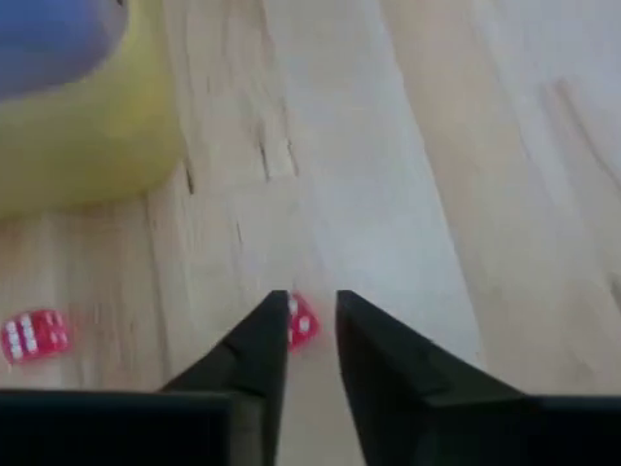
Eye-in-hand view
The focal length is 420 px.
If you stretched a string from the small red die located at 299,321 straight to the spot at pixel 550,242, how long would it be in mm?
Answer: 85
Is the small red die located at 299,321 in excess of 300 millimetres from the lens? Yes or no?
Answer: No
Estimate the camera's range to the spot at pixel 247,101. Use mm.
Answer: 151
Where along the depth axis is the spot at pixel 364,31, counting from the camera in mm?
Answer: 160
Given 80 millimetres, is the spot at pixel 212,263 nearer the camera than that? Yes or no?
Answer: No
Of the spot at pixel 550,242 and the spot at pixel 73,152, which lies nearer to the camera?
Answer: spot at pixel 73,152
